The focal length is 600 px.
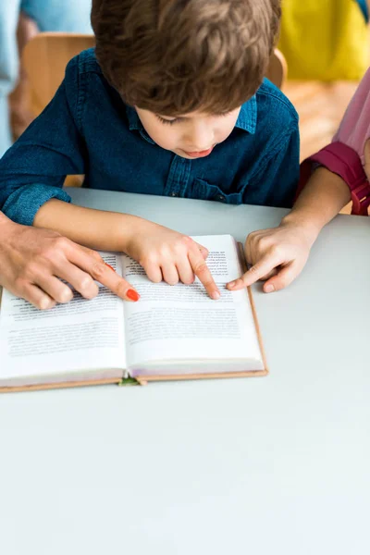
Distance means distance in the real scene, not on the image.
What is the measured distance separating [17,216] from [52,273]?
163 millimetres

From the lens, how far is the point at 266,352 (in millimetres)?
791

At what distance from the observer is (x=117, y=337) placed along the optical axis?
2.50 ft

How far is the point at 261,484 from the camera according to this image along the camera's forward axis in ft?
2.15

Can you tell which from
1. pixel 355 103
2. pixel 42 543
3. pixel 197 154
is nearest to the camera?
pixel 42 543

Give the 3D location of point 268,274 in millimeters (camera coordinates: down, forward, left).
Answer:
(-5, 890, -124)

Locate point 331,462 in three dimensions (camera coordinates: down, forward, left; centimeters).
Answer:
(21, 68, -16)

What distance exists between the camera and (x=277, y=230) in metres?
0.93

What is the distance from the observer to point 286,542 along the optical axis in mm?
610

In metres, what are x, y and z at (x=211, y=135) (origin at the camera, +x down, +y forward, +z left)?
(-0.19, 0.80, -0.03)

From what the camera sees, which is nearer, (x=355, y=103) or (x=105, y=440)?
(x=105, y=440)

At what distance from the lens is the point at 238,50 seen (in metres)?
0.68

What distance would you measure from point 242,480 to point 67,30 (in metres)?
1.80

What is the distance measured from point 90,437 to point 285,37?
214 centimetres

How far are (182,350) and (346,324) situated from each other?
24 centimetres

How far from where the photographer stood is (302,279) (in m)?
0.90

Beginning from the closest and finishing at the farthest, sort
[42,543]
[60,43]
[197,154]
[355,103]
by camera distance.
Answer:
1. [42,543]
2. [197,154]
3. [355,103]
4. [60,43]

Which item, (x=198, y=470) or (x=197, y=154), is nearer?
(x=198, y=470)

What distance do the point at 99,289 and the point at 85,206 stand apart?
23cm

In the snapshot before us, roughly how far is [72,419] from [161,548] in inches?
7.3

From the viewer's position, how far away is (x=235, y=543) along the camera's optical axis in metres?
0.61

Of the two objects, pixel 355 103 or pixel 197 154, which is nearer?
pixel 197 154

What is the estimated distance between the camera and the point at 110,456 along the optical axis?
2.22 feet
